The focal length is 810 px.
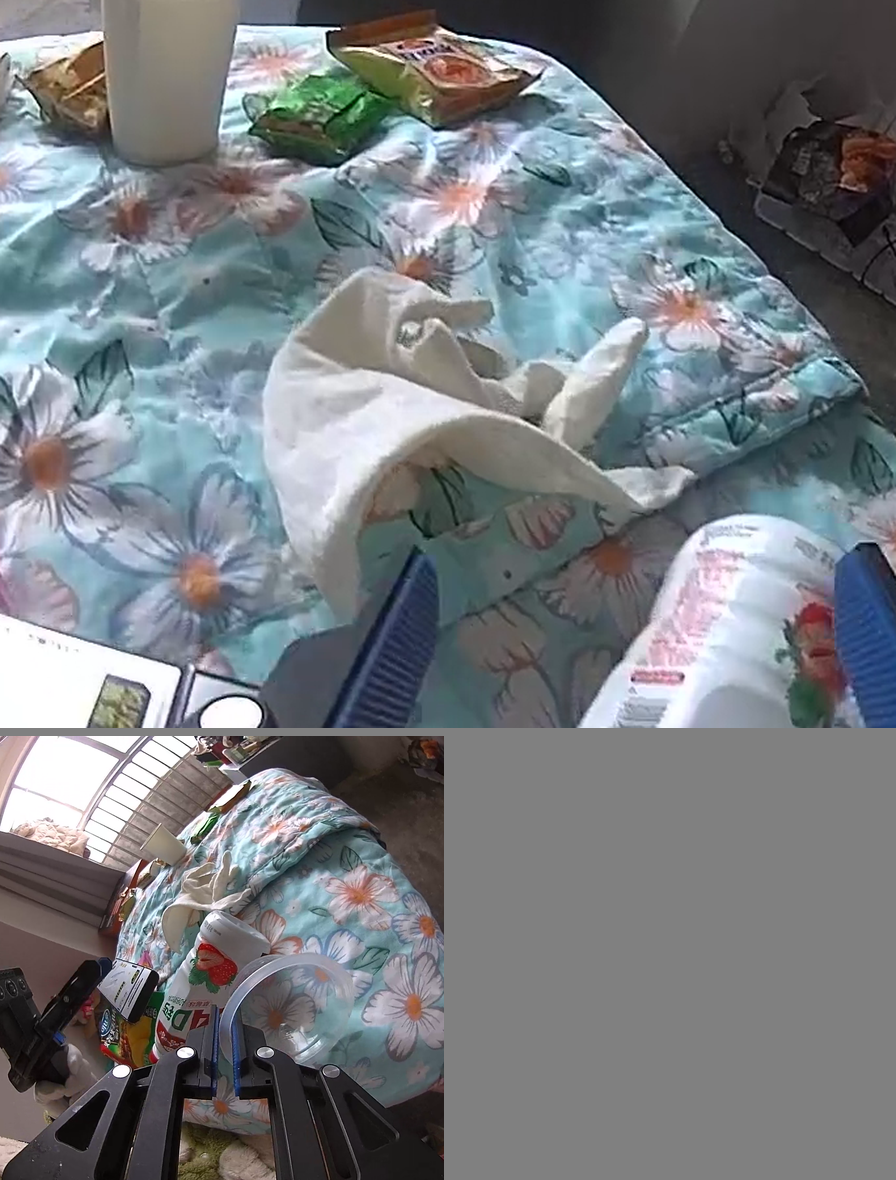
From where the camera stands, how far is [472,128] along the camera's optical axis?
428 mm

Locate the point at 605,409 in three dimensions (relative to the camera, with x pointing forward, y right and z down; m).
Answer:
(0.284, 0.056, 0.016)

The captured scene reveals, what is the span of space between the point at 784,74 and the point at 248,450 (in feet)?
5.13

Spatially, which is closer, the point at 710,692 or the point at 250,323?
the point at 710,692

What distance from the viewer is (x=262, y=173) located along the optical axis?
36.5 centimetres

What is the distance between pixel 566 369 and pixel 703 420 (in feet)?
0.20

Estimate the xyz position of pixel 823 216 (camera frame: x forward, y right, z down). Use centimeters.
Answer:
(122.8, 61.8, -25.0)

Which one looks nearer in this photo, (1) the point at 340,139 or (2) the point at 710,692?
(2) the point at 710,692

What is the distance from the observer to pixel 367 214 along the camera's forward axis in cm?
35.6

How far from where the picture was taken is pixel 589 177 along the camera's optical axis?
42.0cm

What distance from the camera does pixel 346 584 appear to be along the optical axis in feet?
0.73

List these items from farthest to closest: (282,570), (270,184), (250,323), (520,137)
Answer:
(520,137), (270,184), (250,323), (282,570)

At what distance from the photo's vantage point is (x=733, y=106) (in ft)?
4.86

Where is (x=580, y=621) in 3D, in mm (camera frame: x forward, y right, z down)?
(252, 41, 84)

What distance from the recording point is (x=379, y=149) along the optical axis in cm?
39.4

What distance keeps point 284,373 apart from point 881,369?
3.888 feet

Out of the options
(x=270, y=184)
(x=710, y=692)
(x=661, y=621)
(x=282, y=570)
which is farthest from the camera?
(x=270, y=184)

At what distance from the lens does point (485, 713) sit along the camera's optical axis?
22.5cm

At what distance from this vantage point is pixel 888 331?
4.145ft

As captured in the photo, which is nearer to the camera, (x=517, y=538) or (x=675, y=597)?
(x=675, y=597)

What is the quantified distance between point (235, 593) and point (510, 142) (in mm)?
290

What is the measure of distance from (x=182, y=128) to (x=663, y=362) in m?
0.24

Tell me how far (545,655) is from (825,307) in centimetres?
120.6
